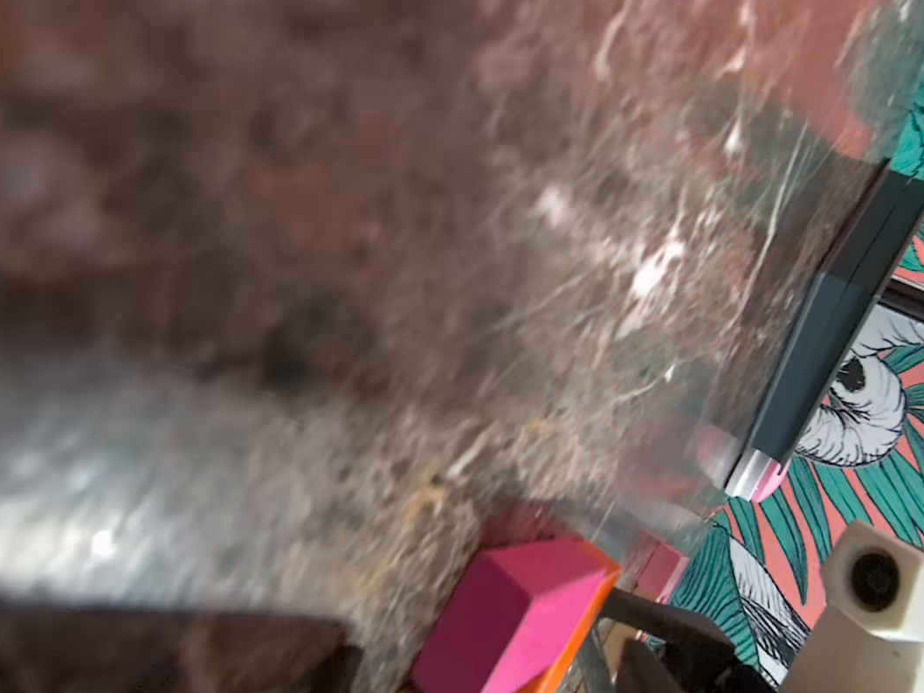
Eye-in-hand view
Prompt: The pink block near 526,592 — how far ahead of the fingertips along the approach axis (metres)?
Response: Around 0.018 m

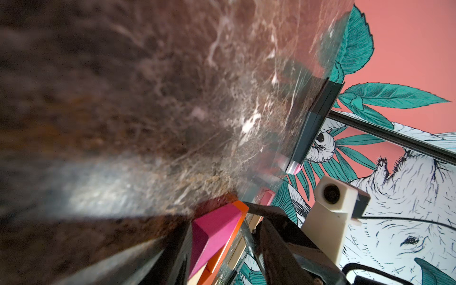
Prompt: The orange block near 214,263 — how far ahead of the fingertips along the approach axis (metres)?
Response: Around 0.023 m

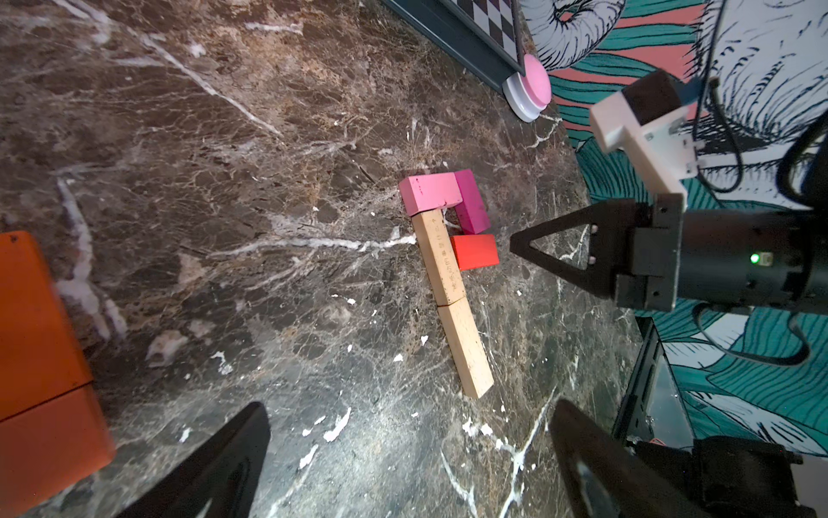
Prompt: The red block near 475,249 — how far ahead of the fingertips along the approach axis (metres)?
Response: Around 0.181 m

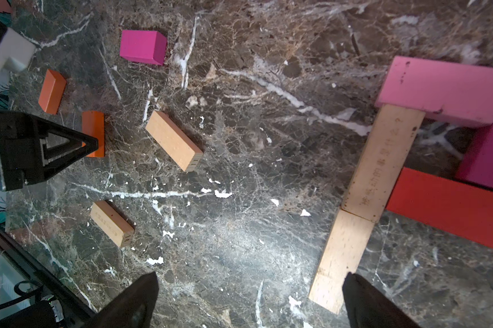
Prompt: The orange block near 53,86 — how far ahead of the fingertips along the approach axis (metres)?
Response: Around 0.267 m

